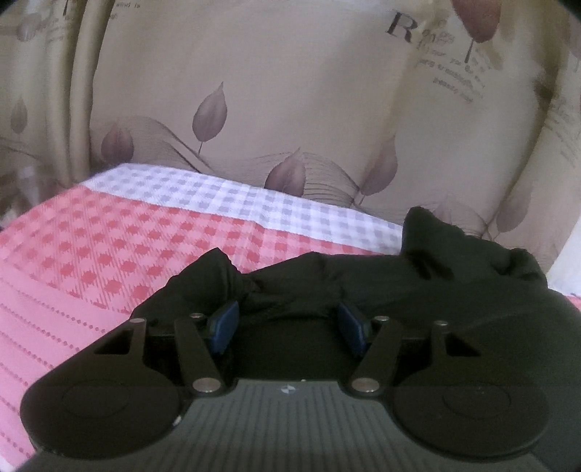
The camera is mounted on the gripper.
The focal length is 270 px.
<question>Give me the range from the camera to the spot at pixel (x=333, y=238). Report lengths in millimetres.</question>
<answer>326 millimetres, roughly.</answer>
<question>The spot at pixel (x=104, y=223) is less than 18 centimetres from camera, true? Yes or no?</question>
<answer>no</answer>
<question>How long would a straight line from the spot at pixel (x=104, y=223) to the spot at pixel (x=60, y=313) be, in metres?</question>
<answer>The distance is about 0.127 metres.</answer>
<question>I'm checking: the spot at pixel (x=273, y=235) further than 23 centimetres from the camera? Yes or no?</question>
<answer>yes</answer>
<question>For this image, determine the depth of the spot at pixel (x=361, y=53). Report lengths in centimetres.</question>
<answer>The spot at pixel (x=361, y=53) sits about 28.7 centimetres away.</answer>
